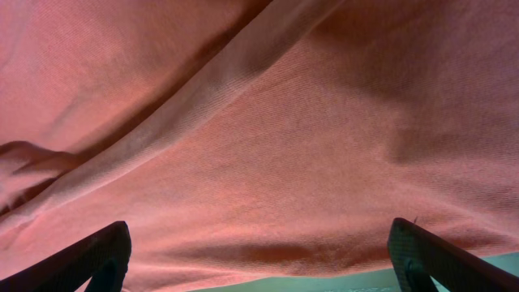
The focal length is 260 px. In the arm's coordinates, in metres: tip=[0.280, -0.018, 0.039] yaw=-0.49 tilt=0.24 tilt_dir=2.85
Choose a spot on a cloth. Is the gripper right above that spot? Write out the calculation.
Cloth: pixel (253, 126)
Where the gripper would land: (280, 166)
Error right in the image: about -0.015 m
Error up in the image: about 0.022 m
Image right, in the arm's axes = (cos(yaw), sin(yaw)) = (cos(-0.49), sin(-0.49)) = (0.882, -0.471)
Image up, in the arm's axes = (-sin(yaw), cos(yaw)) = (0.471, 0.882)
Move = error right * image right + error up * image up = -0.015 * (0.882, -0.471) + 0.022 * (0.471, 0.882) = (-0.003, 0.026) m
New position = tip + move = (0.280, -0.018) + (-0.003, 0.026) = (0.277, 0.008) m
Length of the move = sqrt((-0.003)^2 + 0.026^2) = 0.026 m
Lined up (within 0.02 m)? 0.026 >= 0.02, so no
